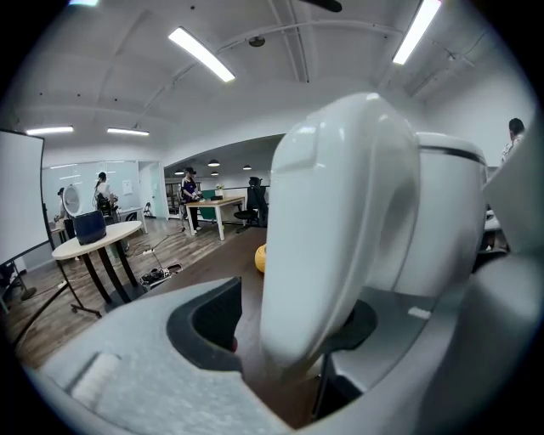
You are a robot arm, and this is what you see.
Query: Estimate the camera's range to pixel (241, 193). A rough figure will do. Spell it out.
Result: three hundred fourteen centimetres
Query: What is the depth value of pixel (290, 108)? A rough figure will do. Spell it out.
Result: two hundred forty-one centimetres
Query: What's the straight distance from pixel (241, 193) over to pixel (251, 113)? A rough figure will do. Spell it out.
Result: two hundred six centimetres
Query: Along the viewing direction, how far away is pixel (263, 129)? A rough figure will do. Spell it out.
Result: two hundred seventy-two centimetres
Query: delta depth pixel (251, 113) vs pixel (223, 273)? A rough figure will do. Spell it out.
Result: two hundred thirty-four centimetres
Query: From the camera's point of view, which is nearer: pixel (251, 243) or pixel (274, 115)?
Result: pixel (251, 243)
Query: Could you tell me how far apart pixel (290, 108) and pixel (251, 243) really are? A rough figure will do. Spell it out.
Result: three hundred twenty-two centimetres
